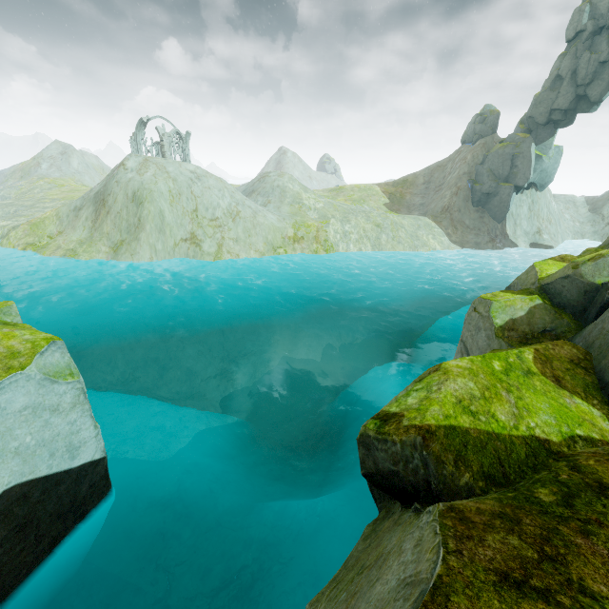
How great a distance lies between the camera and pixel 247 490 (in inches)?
432

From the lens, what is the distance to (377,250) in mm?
36719

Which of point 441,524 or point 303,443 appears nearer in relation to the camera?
point 441,524

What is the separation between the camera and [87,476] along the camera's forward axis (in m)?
7.11

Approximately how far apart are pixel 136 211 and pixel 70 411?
25.8 metres

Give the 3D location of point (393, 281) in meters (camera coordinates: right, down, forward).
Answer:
(9.81, -2.57, 33.56)

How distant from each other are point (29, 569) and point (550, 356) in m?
12.2

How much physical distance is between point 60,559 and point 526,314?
1483cm

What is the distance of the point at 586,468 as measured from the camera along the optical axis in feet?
14.4

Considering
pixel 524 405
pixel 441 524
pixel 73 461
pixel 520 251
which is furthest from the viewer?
pixel 520 251

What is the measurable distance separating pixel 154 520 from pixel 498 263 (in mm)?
45786

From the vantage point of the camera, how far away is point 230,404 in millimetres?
22625

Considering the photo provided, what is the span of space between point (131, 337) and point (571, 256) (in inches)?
1057

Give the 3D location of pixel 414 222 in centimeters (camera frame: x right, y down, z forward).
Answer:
(1487, -1113, 4119)

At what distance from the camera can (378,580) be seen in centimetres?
394

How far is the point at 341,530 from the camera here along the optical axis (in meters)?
8.44

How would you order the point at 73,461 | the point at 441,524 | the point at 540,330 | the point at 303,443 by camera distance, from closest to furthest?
the point at 441,524
the point at 73,461
the point at 540,330
the point at 303,443

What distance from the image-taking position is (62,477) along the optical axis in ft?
21.2

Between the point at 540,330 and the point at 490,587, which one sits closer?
the point at 490,587

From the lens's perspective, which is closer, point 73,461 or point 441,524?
point 441,524

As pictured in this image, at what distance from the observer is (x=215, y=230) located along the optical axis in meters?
30.3

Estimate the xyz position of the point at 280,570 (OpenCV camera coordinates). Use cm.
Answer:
(-65, 710, 812)

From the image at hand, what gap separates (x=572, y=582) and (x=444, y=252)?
40.5 m
